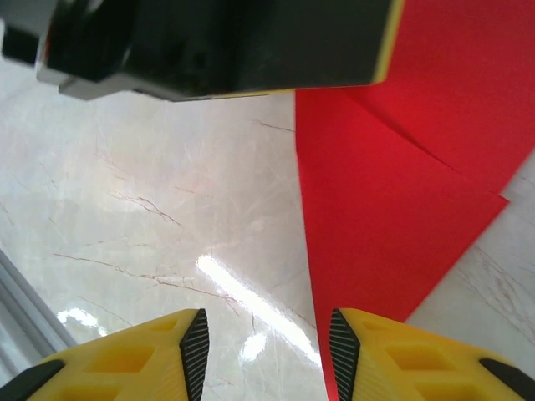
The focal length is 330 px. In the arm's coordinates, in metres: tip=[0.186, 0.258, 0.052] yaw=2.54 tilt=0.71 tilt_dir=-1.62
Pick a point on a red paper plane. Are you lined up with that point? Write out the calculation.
Red paper plane: at (376, 225)
Spot straight below the gripper: (313, 300)
Offset right in the image: about 0.026 m
Offset up in the image: about 0.029 m
Image right, in the arm's axes = (cos(yaw), sin(yaw)) = (cos(2.54), sin(2.54)) = (-0.824, 0.566)
Image up, in the arm's axes = (-sin(yaw), cos(yaw)) = (-0.566, -0.824)
Move = offset right * image right + offset up * image up = 0.026 * (-0.824, 0.566) + 0.029 * (-0.566, -0.824) = (-0.038, -0.009) m
Goal = tip + move = (0.186, 0.258) + (-0.038, -0.009) = (0.148, 0.249) m
Distance to move = sqrt((-0.038)^2 + (-0.009)^2) = 0.039 m
Lined up (within 0.02 m)? 0.039 >= 0.02, so no
